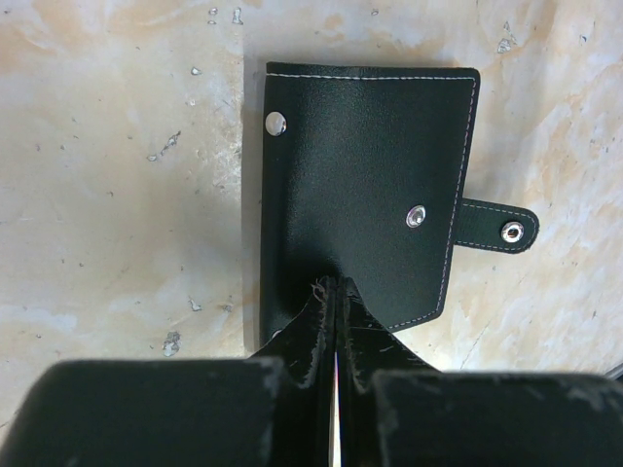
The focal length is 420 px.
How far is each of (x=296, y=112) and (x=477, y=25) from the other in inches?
3.51

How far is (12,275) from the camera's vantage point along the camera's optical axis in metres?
0.11

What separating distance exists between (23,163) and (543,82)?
203 millimetres

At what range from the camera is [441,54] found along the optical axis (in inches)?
6.06

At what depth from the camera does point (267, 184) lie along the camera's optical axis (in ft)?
0.43

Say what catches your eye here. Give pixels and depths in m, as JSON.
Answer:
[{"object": "card holder", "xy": [364, 165], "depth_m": 0.137}]

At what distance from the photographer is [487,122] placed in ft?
0.59

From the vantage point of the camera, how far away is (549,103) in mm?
196

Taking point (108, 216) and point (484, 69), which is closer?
point (108, 216)

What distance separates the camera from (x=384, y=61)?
0.14 metres

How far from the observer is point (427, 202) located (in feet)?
0.51

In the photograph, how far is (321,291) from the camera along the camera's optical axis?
0.426 ft

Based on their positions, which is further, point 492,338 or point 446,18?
point 492,338

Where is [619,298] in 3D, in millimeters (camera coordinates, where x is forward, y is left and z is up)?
(330, -255, -54)

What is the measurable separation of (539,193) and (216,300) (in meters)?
0.18

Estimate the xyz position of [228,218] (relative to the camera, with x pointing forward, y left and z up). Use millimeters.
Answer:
(134, 26, 5)

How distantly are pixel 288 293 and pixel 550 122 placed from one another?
158 mm

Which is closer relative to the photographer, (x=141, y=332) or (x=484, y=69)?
(x=141, y=332)
